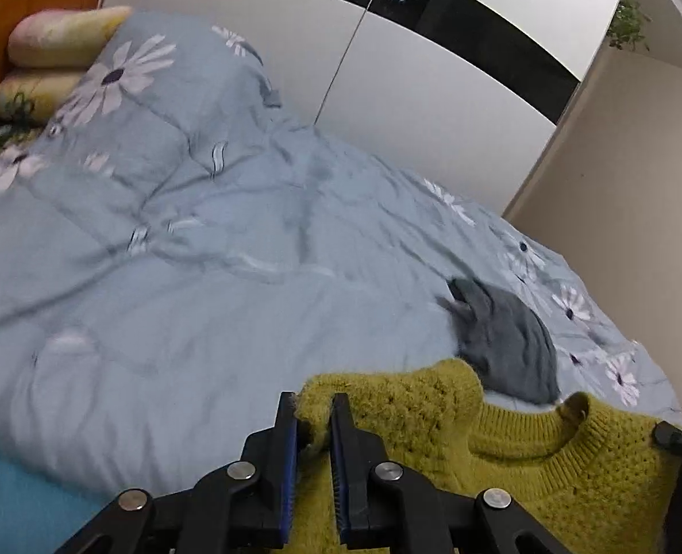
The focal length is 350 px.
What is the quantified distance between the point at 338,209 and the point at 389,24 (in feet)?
3.253

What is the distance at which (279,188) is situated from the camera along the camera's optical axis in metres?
0.680

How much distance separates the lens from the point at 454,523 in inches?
2.35

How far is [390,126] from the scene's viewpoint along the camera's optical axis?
4.574ft

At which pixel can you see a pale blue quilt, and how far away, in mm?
(165, 271), 375 mm

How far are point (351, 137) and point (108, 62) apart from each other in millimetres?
1073

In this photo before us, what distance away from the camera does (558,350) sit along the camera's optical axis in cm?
63.5

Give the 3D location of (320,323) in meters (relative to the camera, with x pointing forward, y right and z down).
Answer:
(0.425, -0.024, 0.056)

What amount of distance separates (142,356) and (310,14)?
134.5cm

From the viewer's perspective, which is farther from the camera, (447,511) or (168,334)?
(168,334)

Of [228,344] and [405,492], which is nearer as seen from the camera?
[405,492]

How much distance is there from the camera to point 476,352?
469 mm

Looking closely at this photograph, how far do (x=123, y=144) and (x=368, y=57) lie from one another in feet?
3.638

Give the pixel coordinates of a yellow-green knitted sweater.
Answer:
(520, 479)

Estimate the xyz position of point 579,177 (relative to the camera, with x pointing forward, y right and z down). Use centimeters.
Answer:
(234.8, 197.5, -85.3)

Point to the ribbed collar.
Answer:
[541,453]

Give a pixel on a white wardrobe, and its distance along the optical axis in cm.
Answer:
(407, 47), 118.6 cm

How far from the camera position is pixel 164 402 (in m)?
0.257

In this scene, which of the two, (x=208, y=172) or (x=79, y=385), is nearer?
(x=79, y=385)

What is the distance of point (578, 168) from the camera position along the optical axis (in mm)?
2364

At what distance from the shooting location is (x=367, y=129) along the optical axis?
1.392 metres
